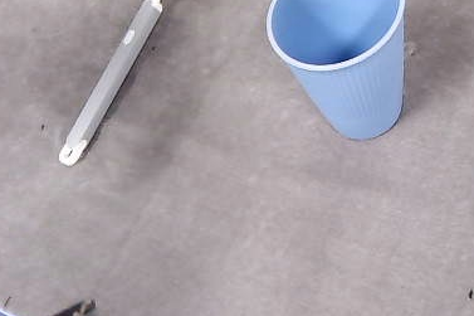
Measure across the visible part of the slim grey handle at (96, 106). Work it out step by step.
Real size ~ 16.1 cm
Edges: (64, 164), (154, 2)
Size in pixels = sqrt((154 - 64)**2 + (164 - 2)**2) = 185 px
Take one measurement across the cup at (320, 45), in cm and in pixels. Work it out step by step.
Real size ~ 7.6 cm
Edges: (271, 45), (402, 47)
Size in pixels = sqrt((402 - 271)**2 + (47 - 45)**2) = 131 px
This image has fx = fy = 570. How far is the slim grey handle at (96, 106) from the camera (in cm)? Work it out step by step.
Distance from the camera = focal length * real size / size in pixels = 570 * 16.1 / 185 = 49.6 cm
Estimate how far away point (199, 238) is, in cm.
41.8
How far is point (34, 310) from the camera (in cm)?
43.1
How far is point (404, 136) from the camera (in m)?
0.406
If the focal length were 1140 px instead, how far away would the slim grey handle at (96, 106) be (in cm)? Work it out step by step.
Distance from the camera = focal length * real size / size in pixels = 1140 * 16.1 / 185 = 99.2 cm
